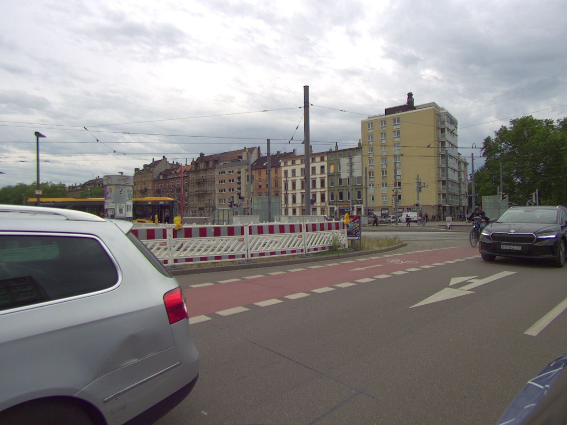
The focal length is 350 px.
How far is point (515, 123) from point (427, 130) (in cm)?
1578

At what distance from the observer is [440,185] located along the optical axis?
250ft

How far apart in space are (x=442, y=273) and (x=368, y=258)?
275 centimetres

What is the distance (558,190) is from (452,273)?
79.6 meters

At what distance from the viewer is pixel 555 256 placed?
9.46 m

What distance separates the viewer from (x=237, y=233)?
9.64 metres

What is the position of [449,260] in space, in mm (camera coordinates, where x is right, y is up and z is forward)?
(4758, -1339, 10535)

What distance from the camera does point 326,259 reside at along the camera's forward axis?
10718mm

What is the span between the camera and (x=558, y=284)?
23.9 feet

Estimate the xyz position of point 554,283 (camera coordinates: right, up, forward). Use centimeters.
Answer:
(528, -134, 731)

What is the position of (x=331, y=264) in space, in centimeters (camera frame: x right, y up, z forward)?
(130, -137, 983)

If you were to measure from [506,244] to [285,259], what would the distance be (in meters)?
6.00

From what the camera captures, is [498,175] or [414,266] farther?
[498,175]

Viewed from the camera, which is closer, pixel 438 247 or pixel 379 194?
pixel 438 247

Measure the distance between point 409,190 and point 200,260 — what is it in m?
74.0

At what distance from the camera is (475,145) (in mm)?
22537

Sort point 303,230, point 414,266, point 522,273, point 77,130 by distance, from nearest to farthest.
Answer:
point 522,273 < point 414,266 < point 303,230 < point 77,130

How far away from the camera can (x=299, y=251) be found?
35.8 ft

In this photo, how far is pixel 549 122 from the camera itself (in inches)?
3000

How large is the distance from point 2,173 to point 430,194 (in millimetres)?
71191

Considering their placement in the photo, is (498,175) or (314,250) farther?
(498,175)

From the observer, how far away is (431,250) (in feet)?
43.7

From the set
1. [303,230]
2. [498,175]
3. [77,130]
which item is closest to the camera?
[303,230]
